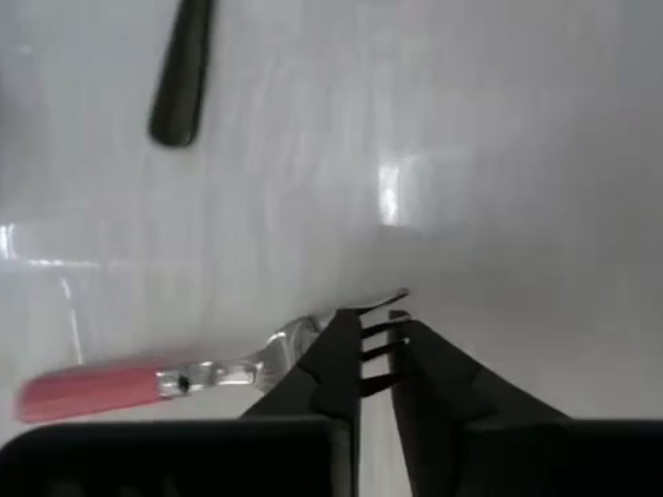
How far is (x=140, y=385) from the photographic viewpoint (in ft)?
0.58

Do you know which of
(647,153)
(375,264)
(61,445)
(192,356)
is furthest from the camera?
(192,356)

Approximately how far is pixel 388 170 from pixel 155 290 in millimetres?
107

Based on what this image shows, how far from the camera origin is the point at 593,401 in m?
0.13

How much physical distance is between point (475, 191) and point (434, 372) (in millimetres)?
76

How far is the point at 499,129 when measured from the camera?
13.0 cm

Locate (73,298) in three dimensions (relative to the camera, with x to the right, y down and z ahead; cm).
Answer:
(-11.6, 2.3, 20.0)

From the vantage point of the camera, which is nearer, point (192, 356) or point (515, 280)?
point (515, 280)

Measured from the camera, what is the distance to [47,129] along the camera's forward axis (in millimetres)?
196

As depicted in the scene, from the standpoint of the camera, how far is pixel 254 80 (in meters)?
0.16

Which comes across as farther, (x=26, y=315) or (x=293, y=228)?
(x=26, y=315)

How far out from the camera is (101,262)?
0.19 m

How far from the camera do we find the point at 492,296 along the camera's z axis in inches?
5.28

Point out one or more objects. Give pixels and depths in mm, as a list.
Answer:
- pink handle [82, 394]: 188 mm
- pink-handled fork [125, 390]: 180 mm

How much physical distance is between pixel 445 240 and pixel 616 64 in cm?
6.5

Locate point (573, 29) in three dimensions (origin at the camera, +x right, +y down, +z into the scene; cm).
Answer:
(6.6, -5.9, 12.0)

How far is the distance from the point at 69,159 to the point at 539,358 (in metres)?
0.20

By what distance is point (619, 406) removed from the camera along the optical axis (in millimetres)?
124
